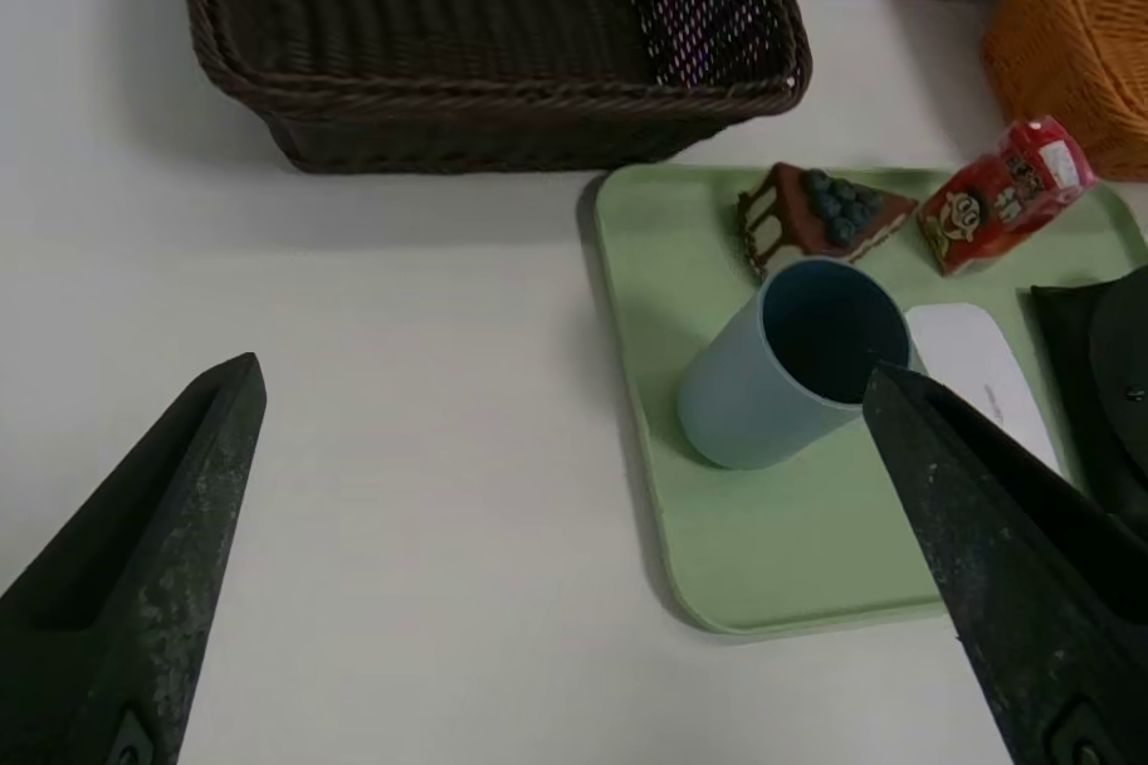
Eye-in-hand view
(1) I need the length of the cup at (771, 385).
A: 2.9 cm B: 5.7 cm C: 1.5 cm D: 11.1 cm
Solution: D
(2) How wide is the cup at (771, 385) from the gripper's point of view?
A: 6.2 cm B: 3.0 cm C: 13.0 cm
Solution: A
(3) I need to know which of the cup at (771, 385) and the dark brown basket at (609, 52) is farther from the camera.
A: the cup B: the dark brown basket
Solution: B
